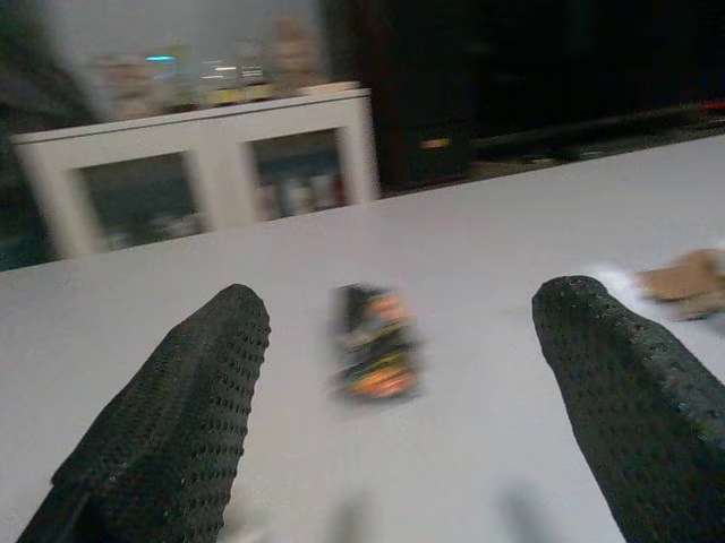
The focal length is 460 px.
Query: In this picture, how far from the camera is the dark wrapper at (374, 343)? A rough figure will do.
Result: 12 inches
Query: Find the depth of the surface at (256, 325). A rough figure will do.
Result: 4 inches
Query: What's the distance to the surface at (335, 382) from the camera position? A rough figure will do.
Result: 12 inches
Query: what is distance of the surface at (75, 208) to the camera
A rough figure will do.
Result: 38 inches
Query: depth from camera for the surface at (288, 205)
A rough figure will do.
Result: 45 inches
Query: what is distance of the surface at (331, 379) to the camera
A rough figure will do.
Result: 12 inches
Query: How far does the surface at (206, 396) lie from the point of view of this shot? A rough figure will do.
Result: 3 inches
